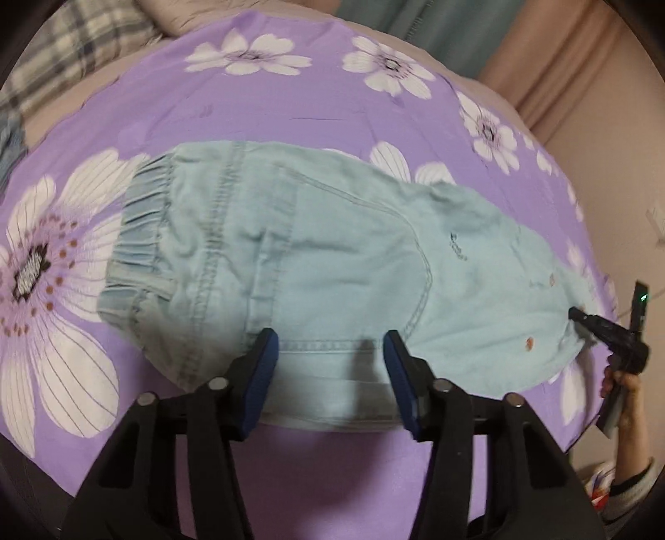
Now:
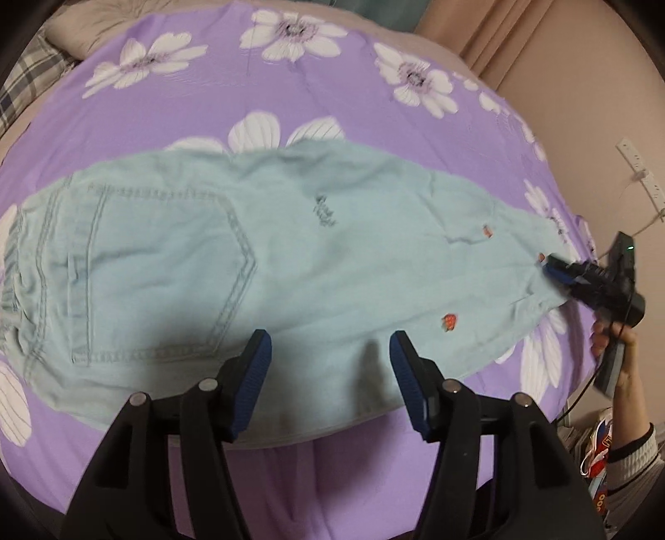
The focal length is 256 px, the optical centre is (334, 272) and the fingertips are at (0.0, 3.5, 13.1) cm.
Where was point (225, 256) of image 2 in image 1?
[415, 270]
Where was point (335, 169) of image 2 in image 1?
[466, 214]
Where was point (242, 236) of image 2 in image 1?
[424, 257]
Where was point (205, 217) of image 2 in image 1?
[399, 233]
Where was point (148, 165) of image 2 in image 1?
[332, 166]
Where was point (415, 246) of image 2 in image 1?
[512, 284]
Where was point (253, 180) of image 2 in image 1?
[414, 208]
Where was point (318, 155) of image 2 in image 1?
[459, 201]
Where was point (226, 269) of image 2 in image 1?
[416, 281]
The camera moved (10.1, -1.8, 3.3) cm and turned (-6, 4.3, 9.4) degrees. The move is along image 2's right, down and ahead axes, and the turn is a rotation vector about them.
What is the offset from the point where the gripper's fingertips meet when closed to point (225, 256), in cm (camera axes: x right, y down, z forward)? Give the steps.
Match in image 1: (415, 270)
Lens distortion: small
Without the rotation = (415, 270) rotated by (6, -4.3, -9.4) degrees = (391, 232)
Parallax in x = 391 - 225 = 166 px
Pixels from centre = 391 - 334 = 57 px
Depth = (focal length · move right - pixels from centre · move ahead) / parallax = (256 · 10.1 - 57 · 3.3) / 166 = (2585.6 - 188.1) / 166 = 2397.5 / 166 = 14.4 cm
Right of the camera ≈ -6.6 cm
Down from the camera ≈ -0.9 cm
Offset = (right, down, depth) - fingertips = (-6.6, -0.9, 14.4) - (0.0, 3.5, 13.1) = (-6.6, -4.4, 1.3) cm
Between the fingers? no
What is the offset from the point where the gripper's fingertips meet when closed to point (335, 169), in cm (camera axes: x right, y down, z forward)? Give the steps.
Match in image 1: (466, 214)
Lens distortion: too large to triangulate
Estimated depth ≈ 19.2 cm
Right of the camera ≈ 0.1 cm
Down from the camera ≈ -8.2 cm
Offset = (right, down, depth) - fingertips = (0.1, -8.2, 19.2) - (0.0, 3.5, 13.1) = (0.1, -11.7, 6.1) cm
Between the fingers? no
